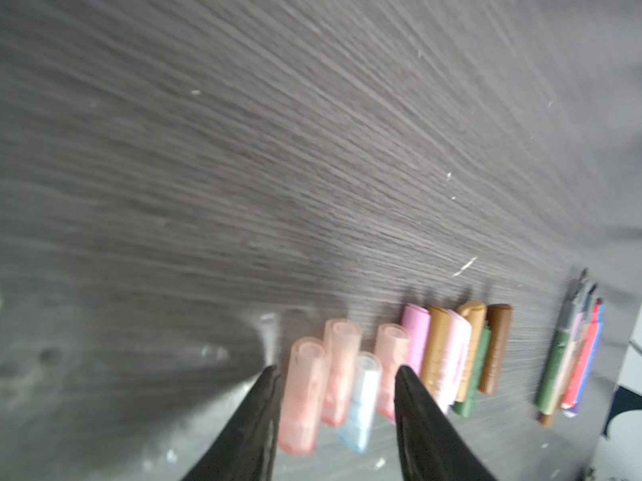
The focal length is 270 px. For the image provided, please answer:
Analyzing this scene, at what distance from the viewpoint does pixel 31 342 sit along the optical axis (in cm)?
7.1

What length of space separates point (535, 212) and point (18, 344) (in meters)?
0.268

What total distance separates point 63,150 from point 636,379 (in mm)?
929

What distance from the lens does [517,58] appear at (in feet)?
0.478

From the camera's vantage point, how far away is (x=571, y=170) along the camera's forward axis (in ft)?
0.701

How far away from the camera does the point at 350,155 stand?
4.09 inches

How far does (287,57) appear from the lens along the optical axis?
8.5cm

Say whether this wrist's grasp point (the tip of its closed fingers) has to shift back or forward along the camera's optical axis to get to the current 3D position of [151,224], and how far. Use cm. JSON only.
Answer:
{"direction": "back", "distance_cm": 1.9}

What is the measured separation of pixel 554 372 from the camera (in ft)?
0.876

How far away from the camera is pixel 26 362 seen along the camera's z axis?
0.071 meters

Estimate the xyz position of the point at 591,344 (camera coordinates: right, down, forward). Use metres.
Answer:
(0.314, 0.113, 0.300)

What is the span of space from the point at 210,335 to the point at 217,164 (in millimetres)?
52

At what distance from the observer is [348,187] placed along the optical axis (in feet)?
0.349

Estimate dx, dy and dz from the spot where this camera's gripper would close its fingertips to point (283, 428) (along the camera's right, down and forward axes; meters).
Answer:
(-0.018, 0.018, 0.008)

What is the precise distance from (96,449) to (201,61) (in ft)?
0.351

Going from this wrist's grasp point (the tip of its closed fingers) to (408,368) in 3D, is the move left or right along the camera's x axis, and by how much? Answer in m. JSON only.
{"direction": "right", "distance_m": 0.025}

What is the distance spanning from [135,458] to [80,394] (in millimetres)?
27

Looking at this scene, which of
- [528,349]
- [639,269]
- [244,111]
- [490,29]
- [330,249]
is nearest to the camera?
[244,111]

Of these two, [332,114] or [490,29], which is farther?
[490,29]

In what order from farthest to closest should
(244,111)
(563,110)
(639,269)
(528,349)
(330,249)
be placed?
(639,269) → (528,349) → (563,110) → (330,249) → (244,111)

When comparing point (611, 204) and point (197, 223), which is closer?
point (197, 223)

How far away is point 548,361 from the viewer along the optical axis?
0.901ft

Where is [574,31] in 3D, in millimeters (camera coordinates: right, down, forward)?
(177, -137, 173)

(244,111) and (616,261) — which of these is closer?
(244,111)

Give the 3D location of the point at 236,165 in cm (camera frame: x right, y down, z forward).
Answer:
(-2.6, -2.2, 8.5)

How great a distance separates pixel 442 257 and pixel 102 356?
14.6 cm

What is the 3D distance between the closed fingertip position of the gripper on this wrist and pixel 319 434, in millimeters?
48
